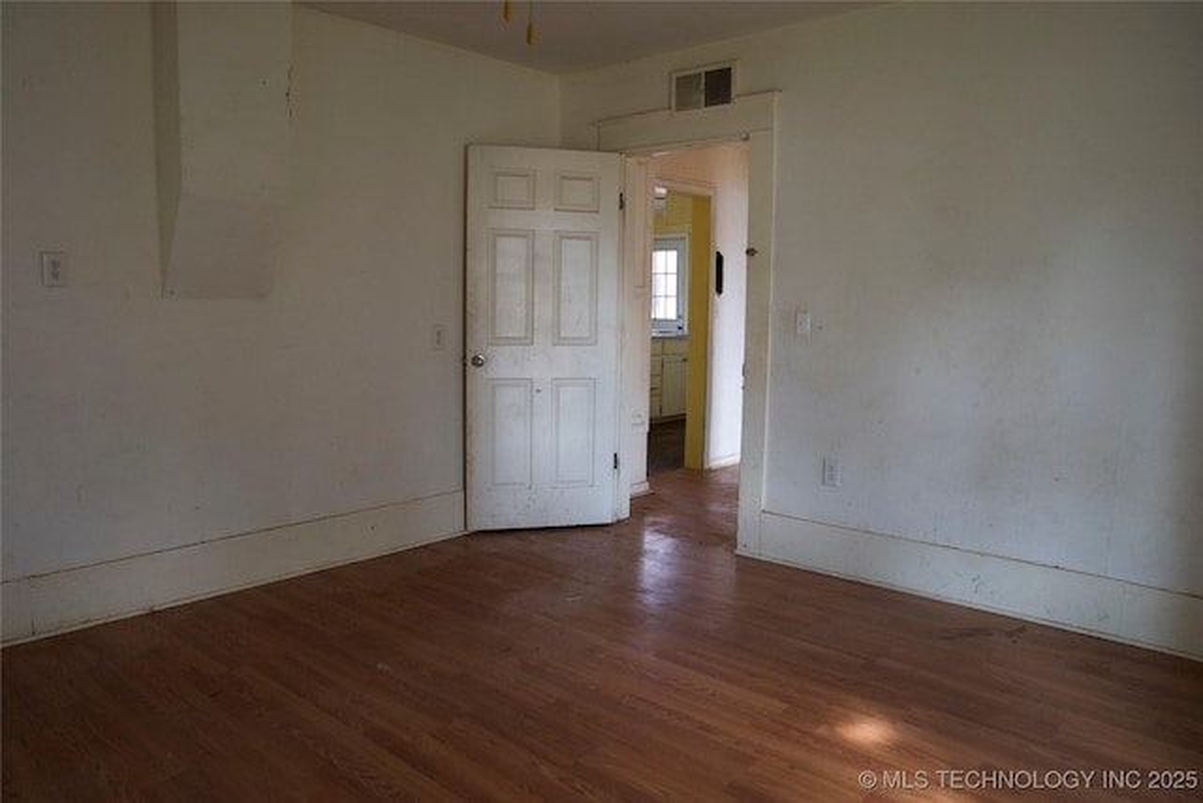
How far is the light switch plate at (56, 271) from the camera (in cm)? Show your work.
Opposite edges: (54, 251), (54, 287)
Physical size ≈ 13.4 cm
Size in pixels = 287 - 251 = 36 px
Focal length ≈ 830 px
Distance from the camera = focal length · physical size / size in pixels = 830 · 13.4 / 36 = 308.9 cm
